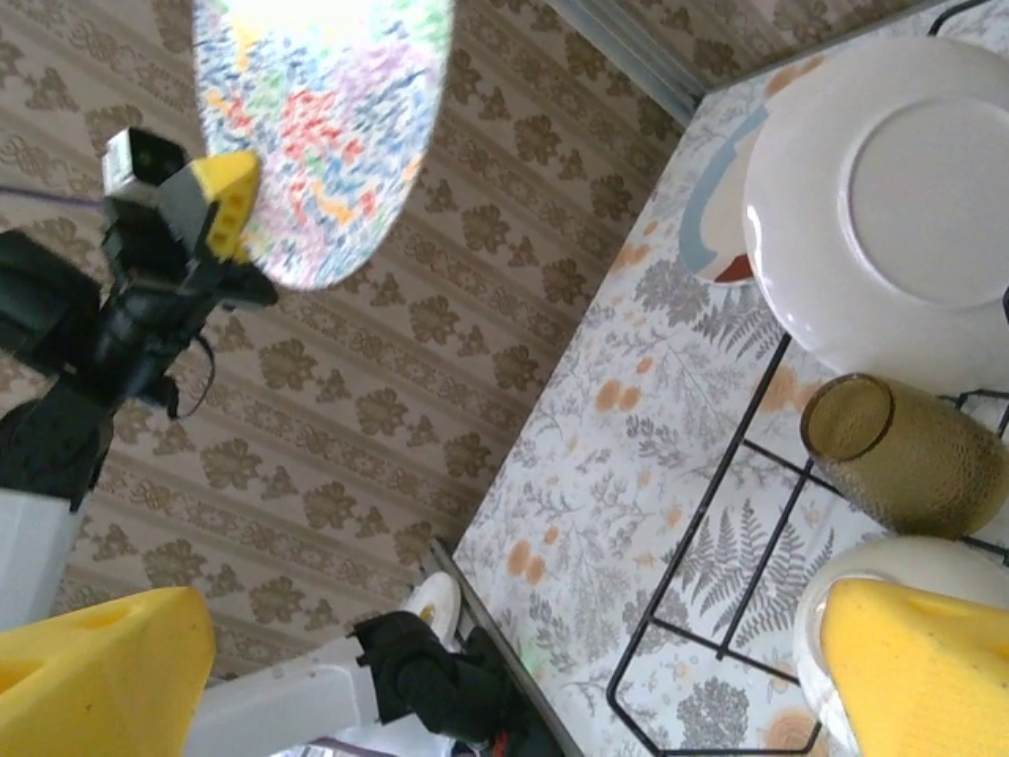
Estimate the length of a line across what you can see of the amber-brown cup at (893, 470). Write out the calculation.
Real span ~ 6.4 cm
Edges: (867, 512), (939, 401)
Span in pixels = sqrt((939 - 867)**2 + (512 - 401)**2) = 132 px
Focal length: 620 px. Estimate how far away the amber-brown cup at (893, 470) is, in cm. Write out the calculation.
Distance = focal length * real span / span in pixels = 620 * 6.4 / 132 = 30.1 cm
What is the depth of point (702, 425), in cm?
53.5
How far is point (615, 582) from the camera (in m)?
0.531
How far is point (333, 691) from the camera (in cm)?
48.4
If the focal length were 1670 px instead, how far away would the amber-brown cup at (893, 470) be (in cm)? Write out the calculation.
Distance = focal length * real span / span in pixels = 1670 * 6.4 / 132 = 81.0 cm
